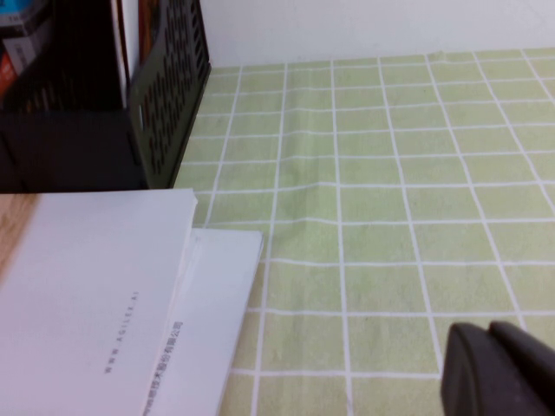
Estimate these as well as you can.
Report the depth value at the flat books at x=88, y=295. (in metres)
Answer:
0.286
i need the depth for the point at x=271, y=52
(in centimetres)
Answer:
53.5
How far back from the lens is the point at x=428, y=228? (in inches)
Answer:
13.6
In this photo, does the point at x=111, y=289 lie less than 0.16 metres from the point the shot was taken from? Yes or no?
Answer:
No.
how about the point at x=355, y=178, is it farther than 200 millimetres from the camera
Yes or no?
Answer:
Yes.
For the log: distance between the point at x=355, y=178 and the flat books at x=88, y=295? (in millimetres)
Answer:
206
